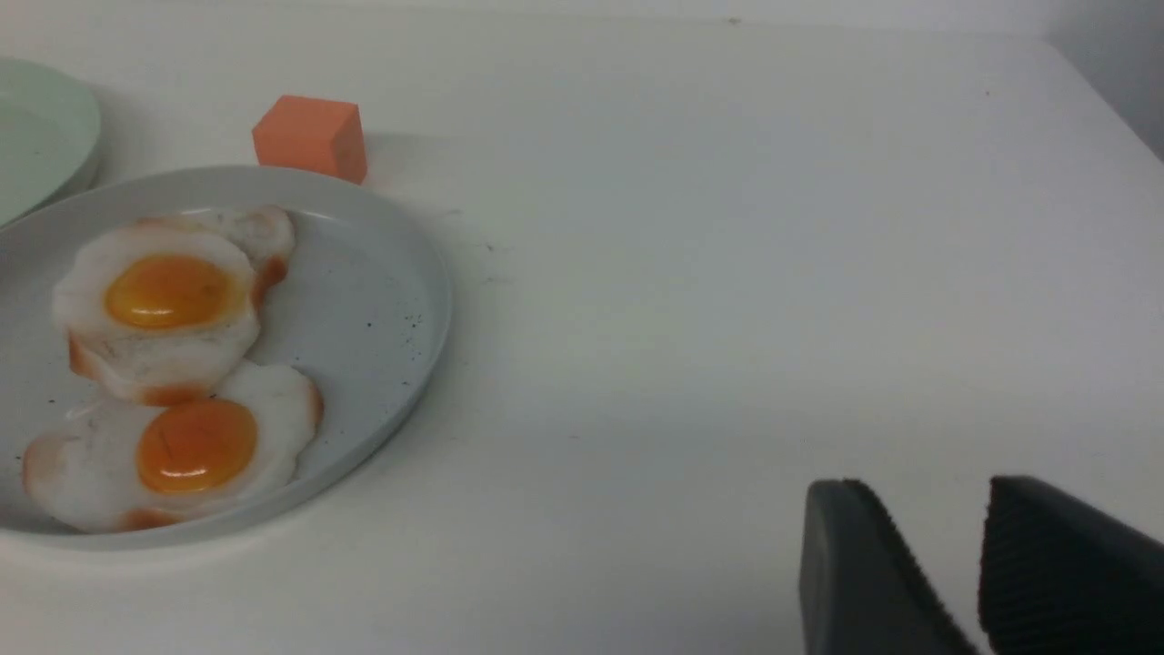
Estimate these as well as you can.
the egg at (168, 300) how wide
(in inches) 2.9 inches.
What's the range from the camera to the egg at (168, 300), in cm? 30.2 centimetres.
